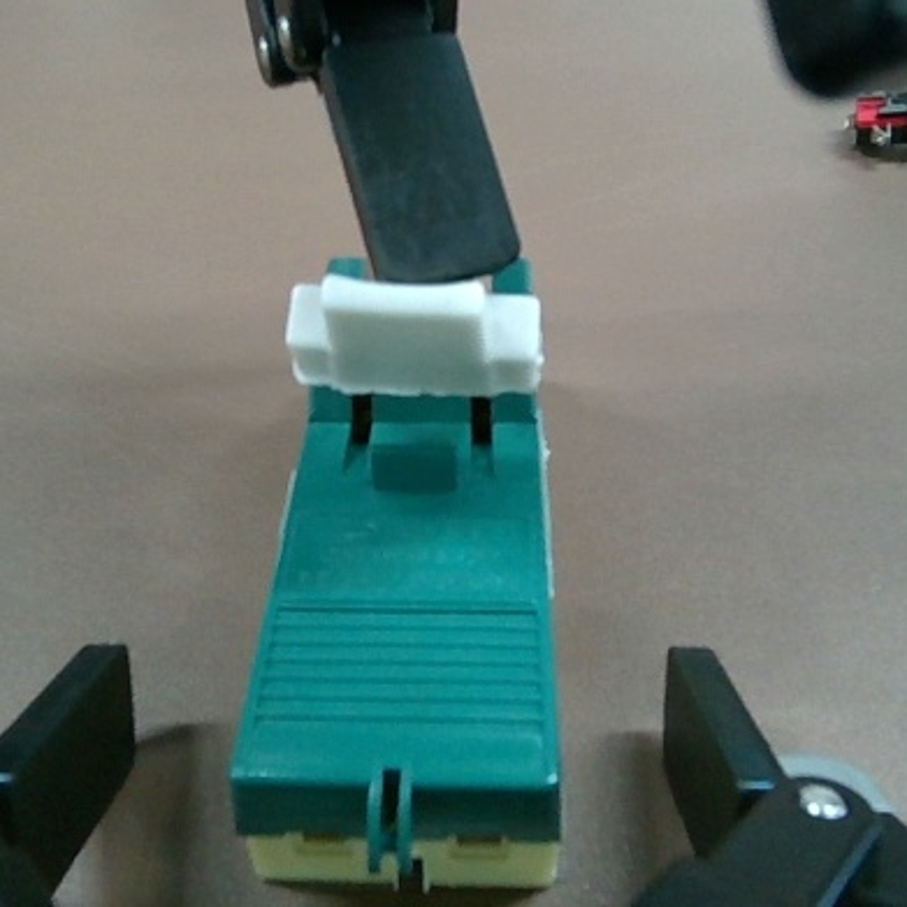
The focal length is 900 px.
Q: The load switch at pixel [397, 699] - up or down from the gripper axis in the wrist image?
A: Up.
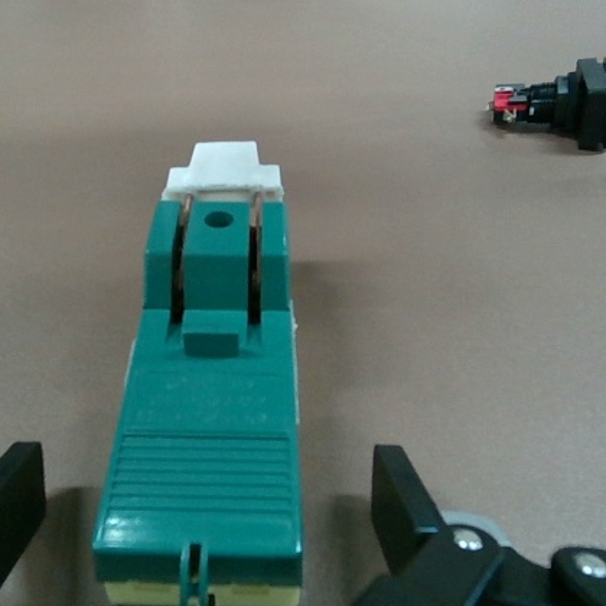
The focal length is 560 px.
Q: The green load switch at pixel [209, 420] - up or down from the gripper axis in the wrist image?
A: Up.
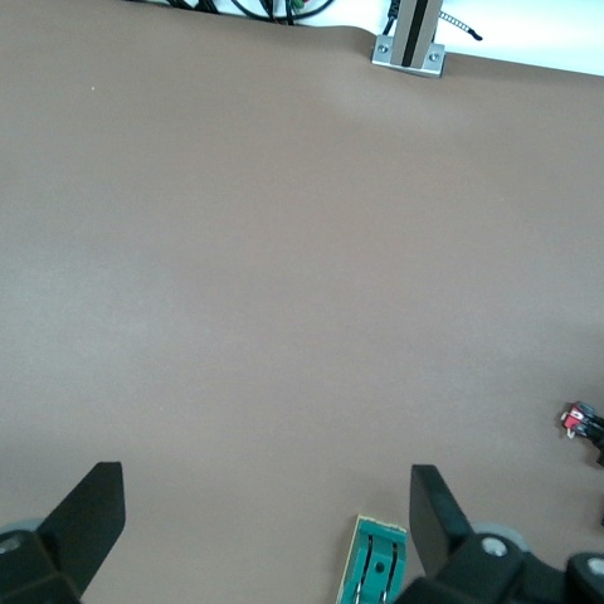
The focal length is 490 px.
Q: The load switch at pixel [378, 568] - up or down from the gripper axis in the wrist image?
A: Down.
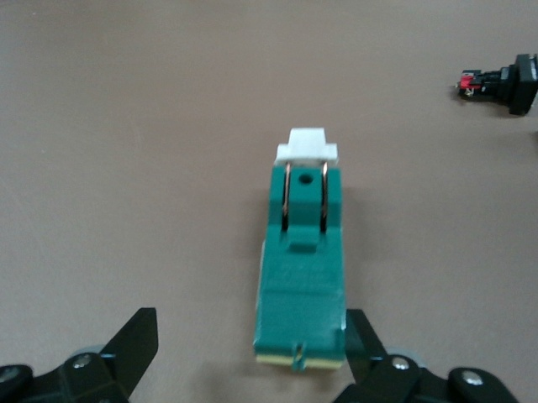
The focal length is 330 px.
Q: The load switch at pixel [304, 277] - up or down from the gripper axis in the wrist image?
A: Up.
